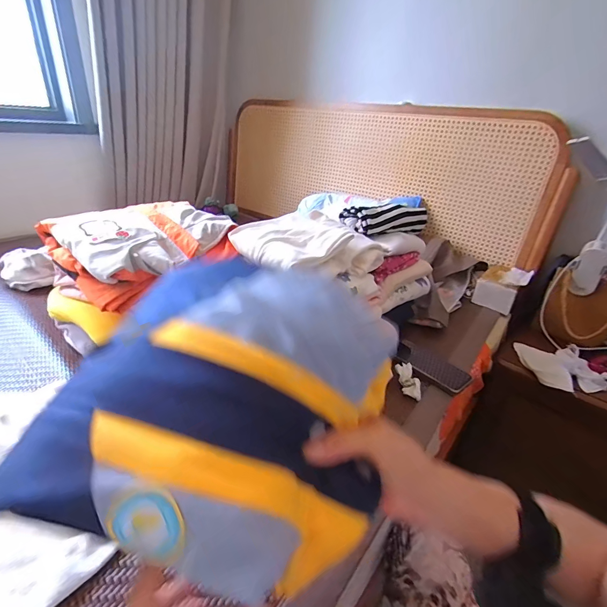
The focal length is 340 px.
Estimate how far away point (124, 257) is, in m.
0.548
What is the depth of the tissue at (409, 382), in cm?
61.7
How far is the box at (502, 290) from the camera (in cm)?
94.4
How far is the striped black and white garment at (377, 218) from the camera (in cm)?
72.4
